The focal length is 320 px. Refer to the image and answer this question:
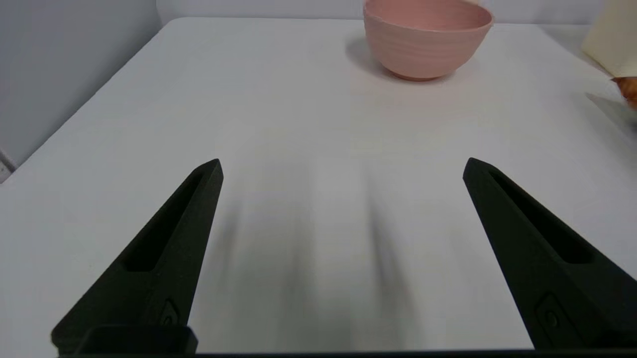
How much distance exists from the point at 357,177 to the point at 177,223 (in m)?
0.194

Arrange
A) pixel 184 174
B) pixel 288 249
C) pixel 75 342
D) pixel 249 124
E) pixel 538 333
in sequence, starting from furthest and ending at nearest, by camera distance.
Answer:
pixel 249 124, pixel 184 174, pixel 288 249, pixel 538 333, pixel 75 342

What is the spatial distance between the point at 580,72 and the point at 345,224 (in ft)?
1.385

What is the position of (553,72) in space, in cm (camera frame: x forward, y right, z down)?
(42.6, 30.9, -14.8)

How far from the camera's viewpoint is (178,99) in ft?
1.170

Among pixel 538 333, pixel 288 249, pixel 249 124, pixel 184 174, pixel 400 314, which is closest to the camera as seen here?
pixel 538 333

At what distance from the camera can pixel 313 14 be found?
56.3cm

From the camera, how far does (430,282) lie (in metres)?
0.201

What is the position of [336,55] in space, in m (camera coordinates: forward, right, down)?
(0.451, 0.019, -0.180)

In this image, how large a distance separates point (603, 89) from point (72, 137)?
596 millimetres

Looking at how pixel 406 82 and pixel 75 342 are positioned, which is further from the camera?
pixel 406 82

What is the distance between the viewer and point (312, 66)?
42.3 centimetres

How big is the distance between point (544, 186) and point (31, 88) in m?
0.463

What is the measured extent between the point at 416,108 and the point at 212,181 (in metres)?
0.291

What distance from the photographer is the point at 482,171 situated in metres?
0.111

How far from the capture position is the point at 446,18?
41.6 centimetres

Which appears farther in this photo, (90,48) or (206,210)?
(90,48)

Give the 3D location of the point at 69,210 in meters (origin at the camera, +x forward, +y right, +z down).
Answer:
(0.238, -0.190, 0.020)

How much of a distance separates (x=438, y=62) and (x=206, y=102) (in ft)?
0.851

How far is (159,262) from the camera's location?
0.243 feet

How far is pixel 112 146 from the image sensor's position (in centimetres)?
29.5

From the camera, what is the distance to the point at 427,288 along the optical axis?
0.198 meters

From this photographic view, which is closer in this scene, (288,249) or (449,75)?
(288,249)
